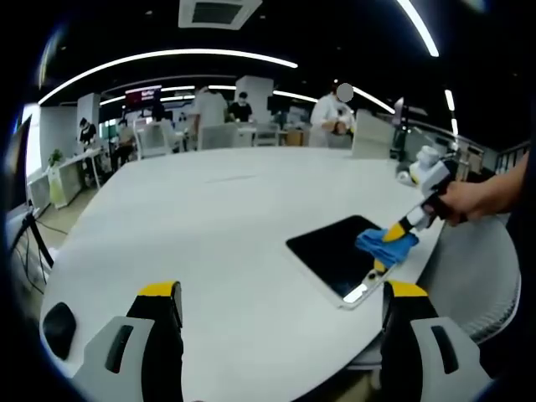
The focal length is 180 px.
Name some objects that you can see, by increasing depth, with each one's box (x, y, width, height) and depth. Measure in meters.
1. black tablet: [286, 215, 93, 83], 0.295 m
2. gray chair: [135, 122, 38, 38], 1.669 m
3. gray chair: [198, 123, 40, 28], 2.023 m
4. gray chair: [253, 123, 26, 24], 3.140 m

